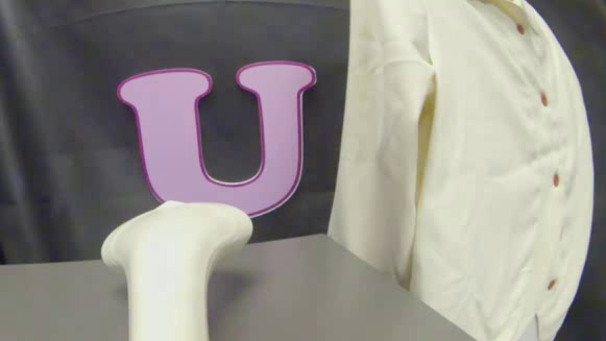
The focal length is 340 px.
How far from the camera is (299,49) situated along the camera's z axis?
1.785 ft

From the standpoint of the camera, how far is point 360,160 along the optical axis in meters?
0.309

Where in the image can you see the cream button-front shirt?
(469, 138)

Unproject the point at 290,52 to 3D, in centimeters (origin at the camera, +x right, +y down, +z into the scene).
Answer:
(-0.6, -22.2, 54.1)

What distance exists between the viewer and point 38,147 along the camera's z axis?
417 millimetres

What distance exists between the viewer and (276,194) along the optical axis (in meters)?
0.583

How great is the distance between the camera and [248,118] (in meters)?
0.542

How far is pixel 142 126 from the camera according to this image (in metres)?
0.494

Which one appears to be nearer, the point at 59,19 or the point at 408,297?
the point at 408,297

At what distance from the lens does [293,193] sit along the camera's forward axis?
1.944 feet

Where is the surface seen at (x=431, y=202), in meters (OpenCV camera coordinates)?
(0.102, 0.024, 0.254)

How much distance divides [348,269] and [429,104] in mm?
172

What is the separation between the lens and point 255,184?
56.7cm

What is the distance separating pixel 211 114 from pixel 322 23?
27.2 cm

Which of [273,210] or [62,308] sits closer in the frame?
[62,308]

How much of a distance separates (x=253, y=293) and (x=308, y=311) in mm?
48

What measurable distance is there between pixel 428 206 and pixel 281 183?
13.87 inches

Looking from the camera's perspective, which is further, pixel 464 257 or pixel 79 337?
pixel 464 257
